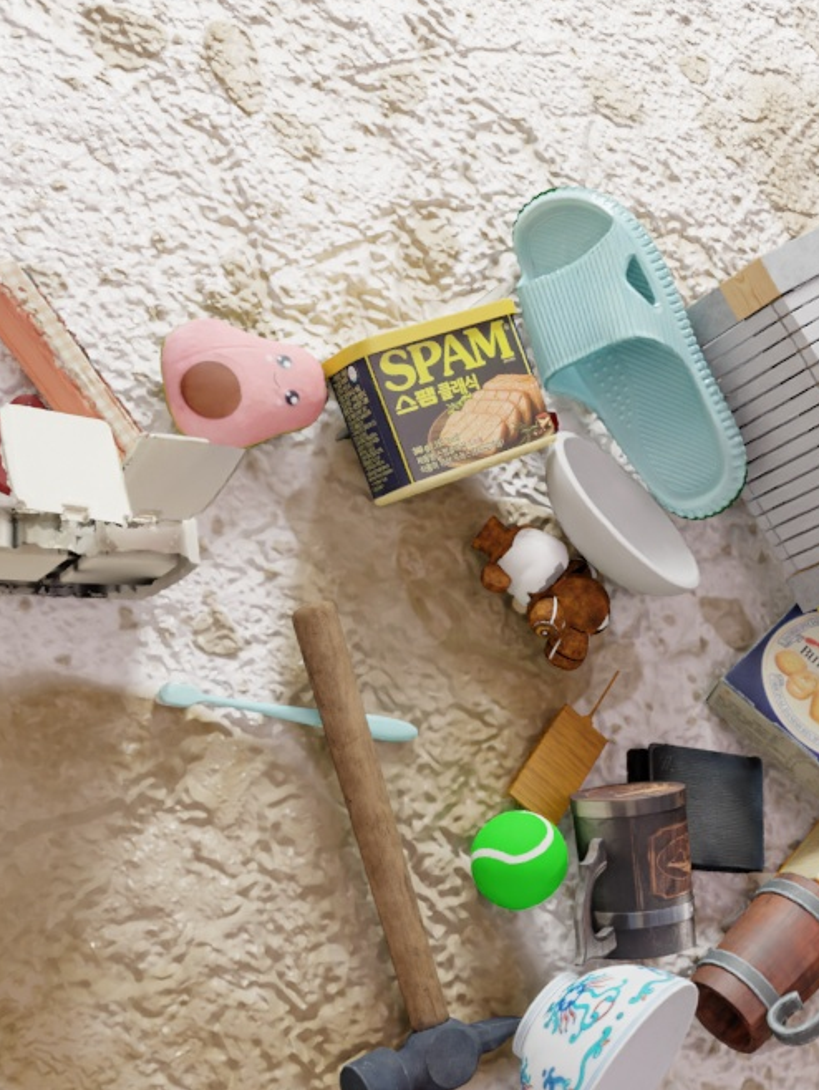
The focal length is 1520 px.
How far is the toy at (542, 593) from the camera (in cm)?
108.1
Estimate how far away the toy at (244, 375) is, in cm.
100.3
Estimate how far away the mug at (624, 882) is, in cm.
102.7
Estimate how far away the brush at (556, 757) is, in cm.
108.2
